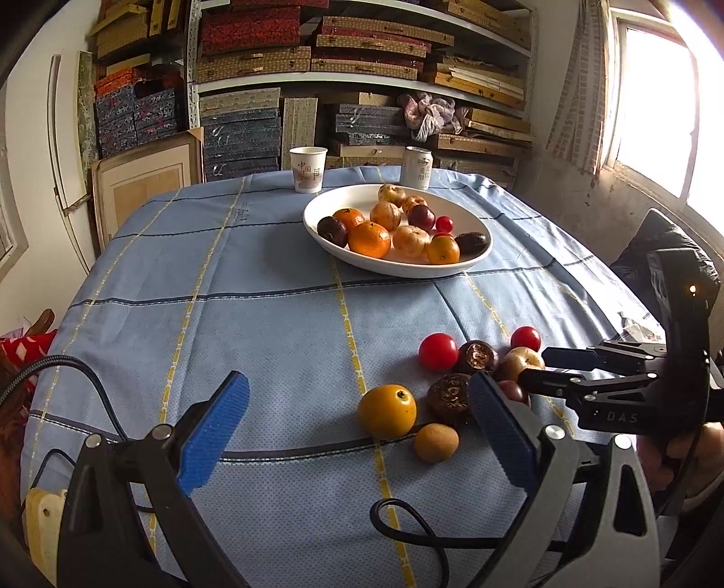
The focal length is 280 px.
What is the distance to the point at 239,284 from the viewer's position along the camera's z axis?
0.283 m

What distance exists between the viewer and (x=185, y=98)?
0.869 metres

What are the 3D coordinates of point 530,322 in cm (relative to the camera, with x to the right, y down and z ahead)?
(19.3, 2.7, 26.9)

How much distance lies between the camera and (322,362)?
218 millimetres

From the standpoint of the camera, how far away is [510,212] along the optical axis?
521mm

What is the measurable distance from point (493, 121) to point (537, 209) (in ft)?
2.063

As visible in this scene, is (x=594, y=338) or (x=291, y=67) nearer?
(x=594, y=338)

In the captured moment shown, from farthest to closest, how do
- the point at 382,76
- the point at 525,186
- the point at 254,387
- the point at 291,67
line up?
the point at 525,186, the point at 382,76, the point at 291,67, the point at 254,387

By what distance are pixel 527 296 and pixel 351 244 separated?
227 mm

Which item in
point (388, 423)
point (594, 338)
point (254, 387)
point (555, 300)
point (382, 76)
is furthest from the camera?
point (382, 76)

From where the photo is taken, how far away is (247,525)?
11.5 cm

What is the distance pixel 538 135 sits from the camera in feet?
4.088

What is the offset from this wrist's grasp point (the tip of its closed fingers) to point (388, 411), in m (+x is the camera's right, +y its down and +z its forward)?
(0.018, 0.033, 0.025)

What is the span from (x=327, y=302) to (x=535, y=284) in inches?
10.99

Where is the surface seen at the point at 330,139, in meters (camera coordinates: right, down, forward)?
(-0.146, -0.826, 1.283)

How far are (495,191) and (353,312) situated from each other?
567 mm

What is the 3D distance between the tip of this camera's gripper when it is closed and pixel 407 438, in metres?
0.081

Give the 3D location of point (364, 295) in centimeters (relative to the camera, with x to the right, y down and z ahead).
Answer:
(0.7, -0.3, 28.2)

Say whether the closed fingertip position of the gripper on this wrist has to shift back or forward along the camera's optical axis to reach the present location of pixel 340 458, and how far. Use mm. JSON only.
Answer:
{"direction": "forward", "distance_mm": 28}

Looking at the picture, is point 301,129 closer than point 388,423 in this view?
No

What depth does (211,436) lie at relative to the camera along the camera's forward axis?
7.4 centimetres

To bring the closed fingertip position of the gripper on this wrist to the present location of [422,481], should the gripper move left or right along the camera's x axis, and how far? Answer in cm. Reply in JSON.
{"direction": "right", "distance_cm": 4.2}

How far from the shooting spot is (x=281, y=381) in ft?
0.660

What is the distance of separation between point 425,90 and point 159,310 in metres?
1.500

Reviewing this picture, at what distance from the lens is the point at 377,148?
1.279 m

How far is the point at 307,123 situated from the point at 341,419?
4.507 feet

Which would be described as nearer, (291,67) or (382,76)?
(291,67)
